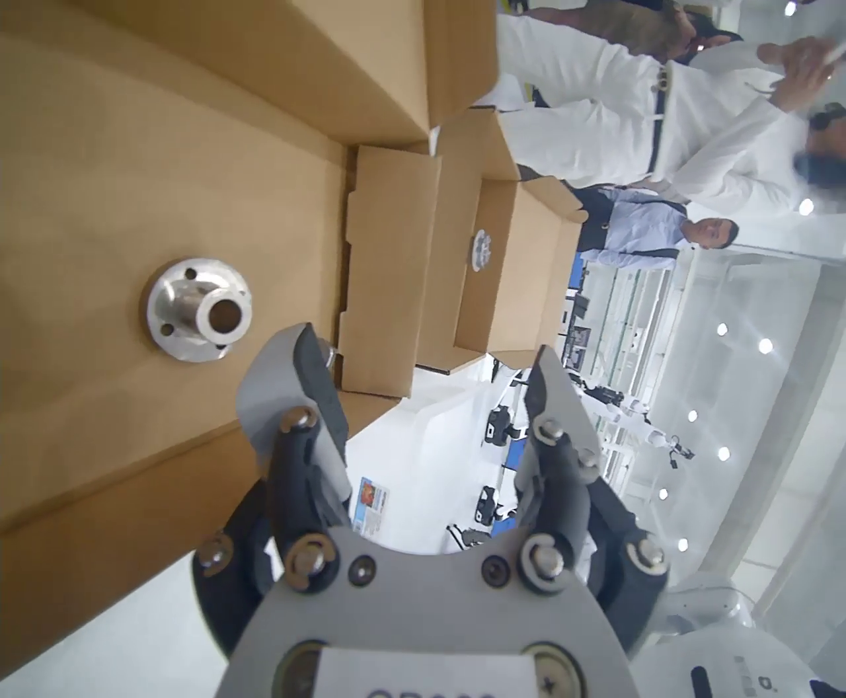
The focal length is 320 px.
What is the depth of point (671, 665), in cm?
44.3
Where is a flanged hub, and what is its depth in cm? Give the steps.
Position in the image: (197, 309)
Endpoints: (159, 348), (235, 269)
Apparent span = √((235 - 159)² + (348 - 269)²) = 110 px
Actual span ≈ 5.7 cm
Depth = focal length × actual span / apparent span = 320 × 5.7 / 110 = 16.6 cm
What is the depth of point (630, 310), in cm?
463.6
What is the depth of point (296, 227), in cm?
22.2
